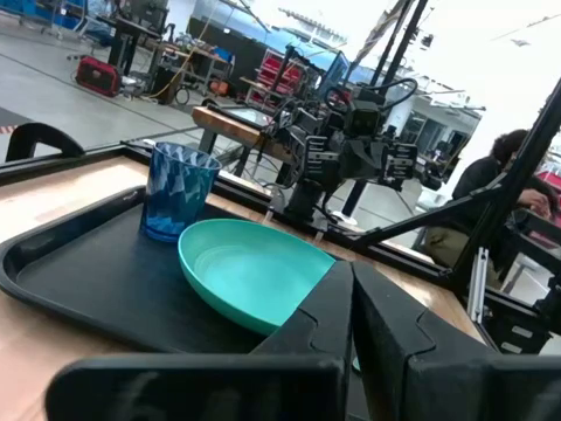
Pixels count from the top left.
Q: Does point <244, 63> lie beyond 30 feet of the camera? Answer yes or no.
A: no
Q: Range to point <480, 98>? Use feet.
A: 14.9 feet from the camera.
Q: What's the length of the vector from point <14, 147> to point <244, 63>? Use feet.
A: ~16.0 feet
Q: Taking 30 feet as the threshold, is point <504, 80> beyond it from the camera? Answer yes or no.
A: no
